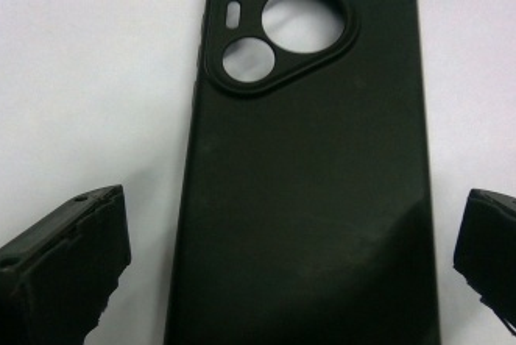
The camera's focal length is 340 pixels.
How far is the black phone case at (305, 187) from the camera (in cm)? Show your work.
Real size ≈ 6.9 cm
Endpoints: (184, 187), (429, 187)
Apparent size = 429 - 184 = 245 px
Distance = focal length · real size / apparent size = 340 · 6.9 / 245 = 9.6 cm
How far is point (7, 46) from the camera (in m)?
0.128
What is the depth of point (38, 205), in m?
0.112
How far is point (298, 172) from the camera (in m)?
0.095
